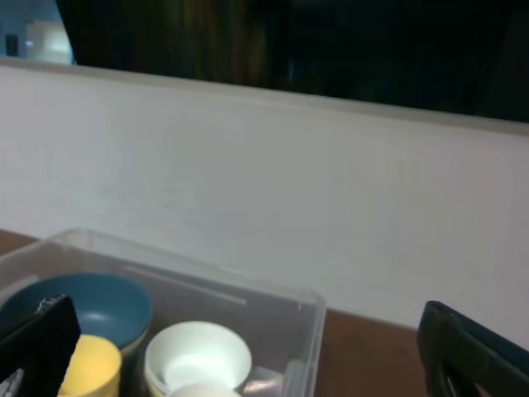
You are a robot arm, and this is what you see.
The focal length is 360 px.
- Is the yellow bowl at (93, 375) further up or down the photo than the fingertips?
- down
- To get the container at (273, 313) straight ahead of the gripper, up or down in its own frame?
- down
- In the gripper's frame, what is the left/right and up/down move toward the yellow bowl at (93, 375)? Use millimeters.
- left: 124 millimeters, then down: 183 millimeters
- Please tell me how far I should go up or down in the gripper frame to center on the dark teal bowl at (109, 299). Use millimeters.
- down: 252 millimeters
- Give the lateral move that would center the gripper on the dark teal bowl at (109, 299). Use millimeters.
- left: 180 millimeters
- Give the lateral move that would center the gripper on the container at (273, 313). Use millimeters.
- right: 39 millimeters
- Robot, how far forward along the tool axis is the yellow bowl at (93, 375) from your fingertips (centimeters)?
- about 13.2 centimeters
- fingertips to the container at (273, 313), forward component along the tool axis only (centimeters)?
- about 28.8 centimeters
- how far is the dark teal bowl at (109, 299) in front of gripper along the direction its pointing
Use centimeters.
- about 30.5 centimeters
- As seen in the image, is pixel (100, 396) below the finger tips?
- yes
